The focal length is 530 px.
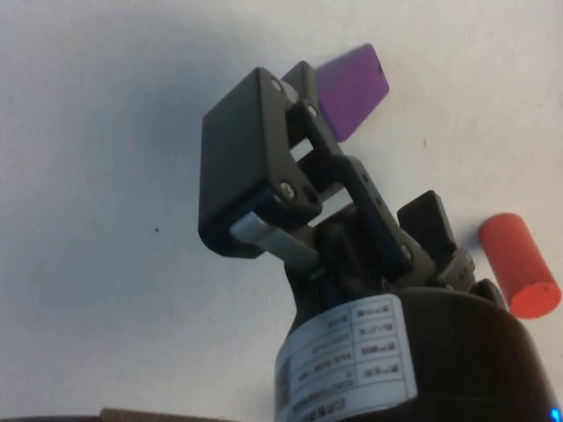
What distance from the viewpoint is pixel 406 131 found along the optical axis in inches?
11.44

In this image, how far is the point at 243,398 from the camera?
453mm

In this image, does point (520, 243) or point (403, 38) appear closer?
point (403, 38)

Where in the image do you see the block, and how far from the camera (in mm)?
[353,90], 252 mm

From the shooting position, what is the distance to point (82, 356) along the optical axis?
1.339 feet

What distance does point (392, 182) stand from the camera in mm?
312

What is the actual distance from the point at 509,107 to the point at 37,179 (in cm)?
26.0

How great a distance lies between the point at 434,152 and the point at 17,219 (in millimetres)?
246

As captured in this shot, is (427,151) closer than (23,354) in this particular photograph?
Yes

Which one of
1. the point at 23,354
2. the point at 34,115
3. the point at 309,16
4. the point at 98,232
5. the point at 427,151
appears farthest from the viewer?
the point at 23,354

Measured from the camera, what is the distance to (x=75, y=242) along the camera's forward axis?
334 millimetres

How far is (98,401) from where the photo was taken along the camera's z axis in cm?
44.8

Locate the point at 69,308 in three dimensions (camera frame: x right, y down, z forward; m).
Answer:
(-0.147, 0.061, 0.373)

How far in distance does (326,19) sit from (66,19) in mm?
120

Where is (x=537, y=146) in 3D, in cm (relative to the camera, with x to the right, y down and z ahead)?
(14.1, -4.1, 30.0)

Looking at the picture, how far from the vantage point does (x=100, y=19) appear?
248 mm

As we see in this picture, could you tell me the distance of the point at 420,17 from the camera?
0.251 metres

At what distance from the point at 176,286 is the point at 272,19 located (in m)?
0.190
